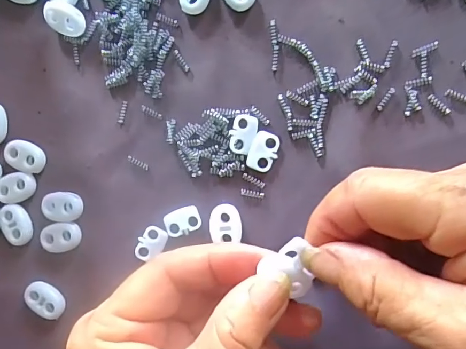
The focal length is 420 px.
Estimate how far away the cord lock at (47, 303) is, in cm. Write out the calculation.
Edge pixels: (27, 286), (62, 313)
Real span ~ 2.3 cm
Span in the image = sqrt((62 - 27)**2 + (313 - 286)**2) = 44 px
Distance from the camera = focal length * real span / span in the image = 420 * 2.3 / 44 = 22.0 cm
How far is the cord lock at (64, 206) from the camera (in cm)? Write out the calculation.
Edge pixels: (40, 206), (83, 206)
Real span ~ 2.2 cm
Span in the image = 83 - 40 = 43 px
Distance from the camera = focal length * real span / span in the image = 420 * 2.2 / 43 = 21.5 cm
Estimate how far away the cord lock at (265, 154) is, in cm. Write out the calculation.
Edge pixels: (271, 133), (256, 170)
Real span ~ 1.9 cm
Span in the image = sqrt((271 - 256)**2 + (170 - 133)**2) = 40 px
Distance from the camera = focal length * real span / span in the image = 420 * 1.9 / 40 = 19.9 cm
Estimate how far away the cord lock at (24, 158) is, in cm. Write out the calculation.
Edge pixels: (3, 156), (46, 156)
Real span ~ 2.2 cm
Span in the image = 46 - 3 = 43 px
Distance from the camera = focal length * real span / span in the image = 420 * 2.2 / 43 = 21.5 cm
